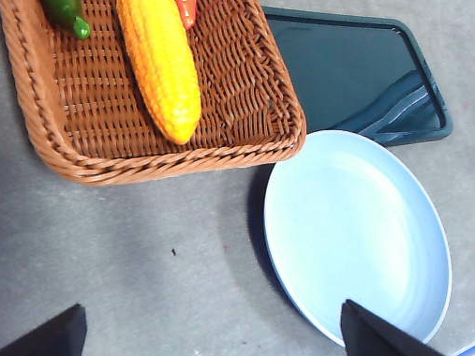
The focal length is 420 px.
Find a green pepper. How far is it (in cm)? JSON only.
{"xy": [63, 7], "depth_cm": 30.6}
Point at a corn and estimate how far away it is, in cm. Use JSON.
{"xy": [159, 59], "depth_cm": 30.3}
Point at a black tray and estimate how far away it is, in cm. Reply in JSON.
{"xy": [358, 71], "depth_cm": 48.5}
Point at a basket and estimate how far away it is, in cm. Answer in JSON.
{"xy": [49, 135], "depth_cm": 24.2}
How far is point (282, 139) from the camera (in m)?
0.325
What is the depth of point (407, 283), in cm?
40.2
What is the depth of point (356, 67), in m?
0.486
